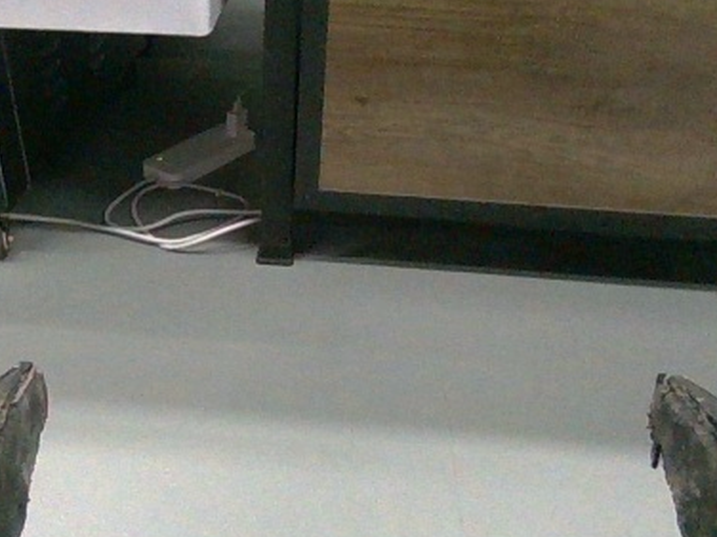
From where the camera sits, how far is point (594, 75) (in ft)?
2.874

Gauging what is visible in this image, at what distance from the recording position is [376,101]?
0.893 m

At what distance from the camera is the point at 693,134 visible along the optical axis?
36.11 inches

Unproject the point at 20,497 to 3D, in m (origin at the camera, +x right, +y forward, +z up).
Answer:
(-0.041, 0.089, -0.028)

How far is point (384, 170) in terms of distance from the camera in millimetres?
944

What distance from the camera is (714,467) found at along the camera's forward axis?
9.2cm

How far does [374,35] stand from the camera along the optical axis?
0.848 metres

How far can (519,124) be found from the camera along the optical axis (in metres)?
0.909

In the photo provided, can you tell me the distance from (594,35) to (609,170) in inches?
6.78

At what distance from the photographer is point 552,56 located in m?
0.863

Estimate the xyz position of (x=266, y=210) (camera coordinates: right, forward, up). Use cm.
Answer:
(-12.1, 97.6, 7.6)

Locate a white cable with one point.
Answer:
[176, 233]
